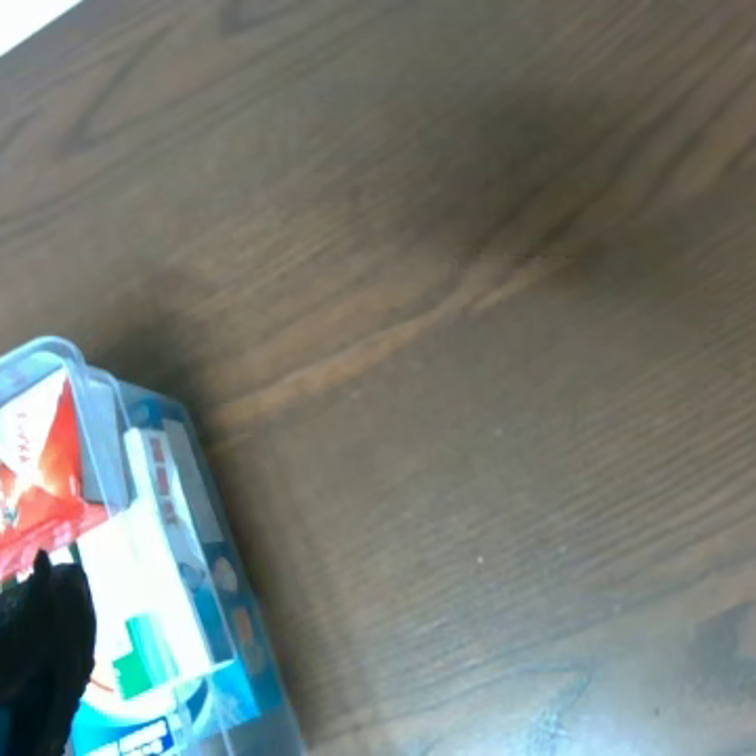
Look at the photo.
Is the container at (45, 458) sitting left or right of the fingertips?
The answer is left.
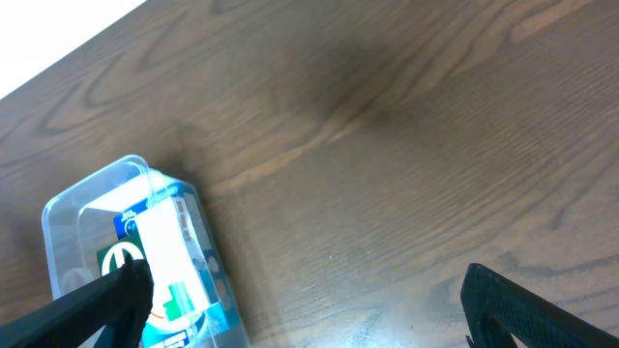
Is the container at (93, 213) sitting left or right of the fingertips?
The answer is left.
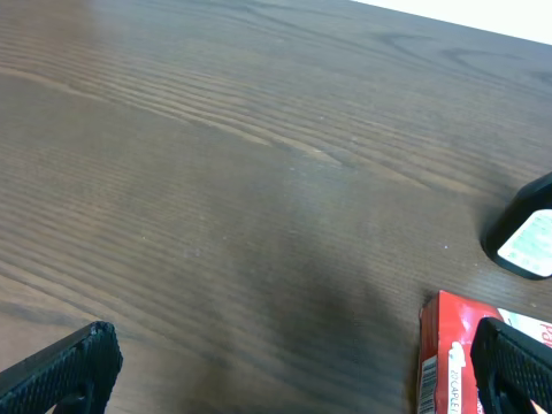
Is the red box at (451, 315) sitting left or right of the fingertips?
The answer is right.
